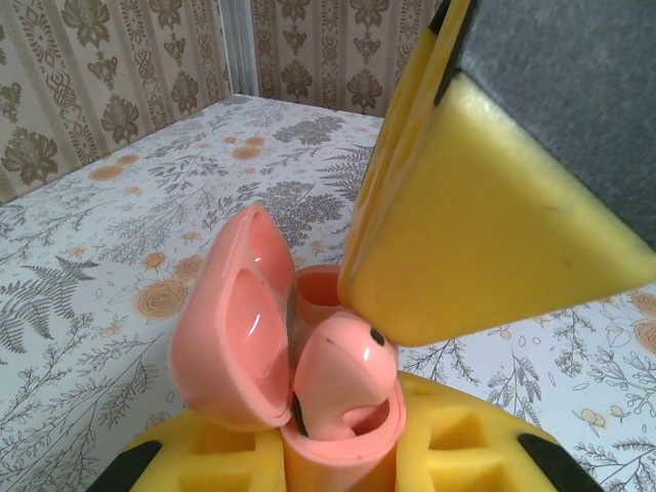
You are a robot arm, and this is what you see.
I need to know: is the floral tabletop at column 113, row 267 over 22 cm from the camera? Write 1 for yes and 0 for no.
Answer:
1
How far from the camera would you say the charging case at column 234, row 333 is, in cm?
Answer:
5.7 cm from the camera.
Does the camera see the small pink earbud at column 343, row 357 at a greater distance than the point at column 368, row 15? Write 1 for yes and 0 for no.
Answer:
0
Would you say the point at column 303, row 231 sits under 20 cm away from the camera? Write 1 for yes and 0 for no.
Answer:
0
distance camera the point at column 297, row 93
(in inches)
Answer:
It's 31.0 in away.
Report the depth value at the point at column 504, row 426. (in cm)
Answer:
6.3 cm, roughly.
